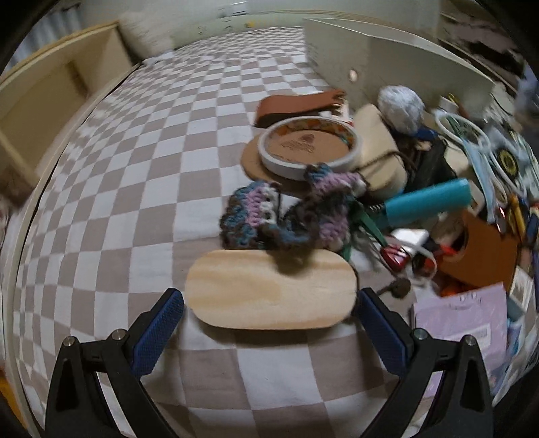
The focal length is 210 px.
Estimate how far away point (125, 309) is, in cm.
11.4
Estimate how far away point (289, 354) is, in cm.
9.8
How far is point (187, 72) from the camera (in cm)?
37.2
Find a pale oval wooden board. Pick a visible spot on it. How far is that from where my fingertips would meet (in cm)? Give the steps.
Where the fingertips would meet: pixel (266, 284), depth ≈ 13.1 cm
Pale oval wooden board: pixel (269, 289), depth ≈ 9.4 cm
Ahead = object depth - fingertip depth = 9.4 - 13.1 = -3.7 cm
Right of the fingertips ≈ 0.1 cm
Down from the fingertips ≈ -0.7 cm
Distance = √(ahead² + right² + down²) = √((-3.7)² + 0.1² + (-0.7)²) = 3.8 cm
